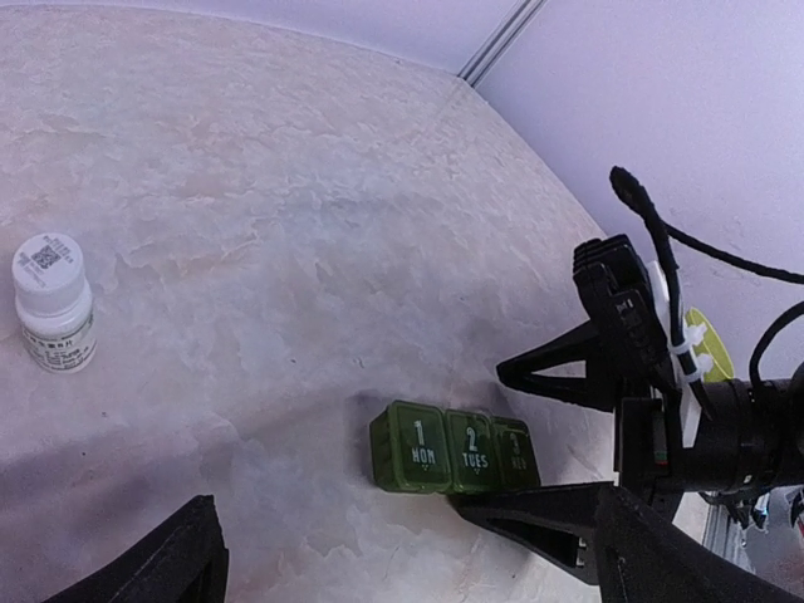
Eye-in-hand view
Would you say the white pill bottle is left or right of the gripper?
Left.

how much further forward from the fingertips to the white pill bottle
34 mm.

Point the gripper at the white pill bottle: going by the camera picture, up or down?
Up.

